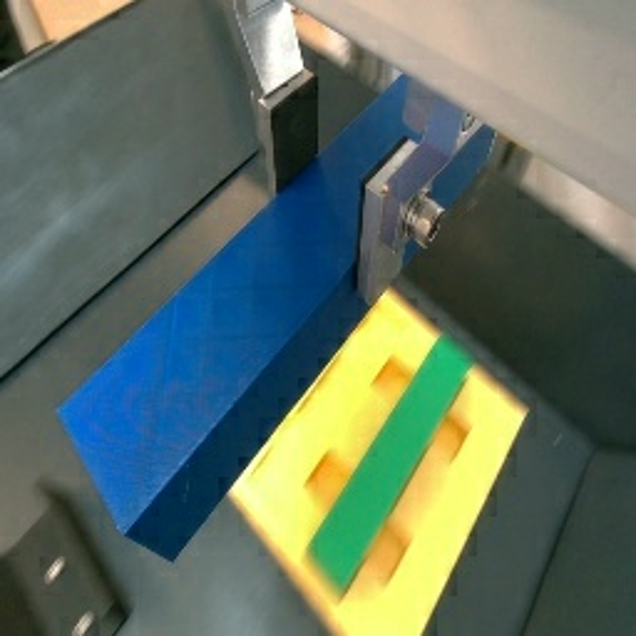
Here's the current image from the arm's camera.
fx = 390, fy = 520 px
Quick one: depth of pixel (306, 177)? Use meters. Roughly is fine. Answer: ~0.15 meters
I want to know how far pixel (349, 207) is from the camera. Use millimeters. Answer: ~143 millimeters
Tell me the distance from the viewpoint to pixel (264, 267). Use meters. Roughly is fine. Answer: ~0.13 meters
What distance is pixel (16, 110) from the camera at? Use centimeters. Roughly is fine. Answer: ~45 centimeters
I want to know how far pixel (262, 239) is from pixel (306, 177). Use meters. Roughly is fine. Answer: ~0.03 meters
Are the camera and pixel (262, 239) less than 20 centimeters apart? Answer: yes
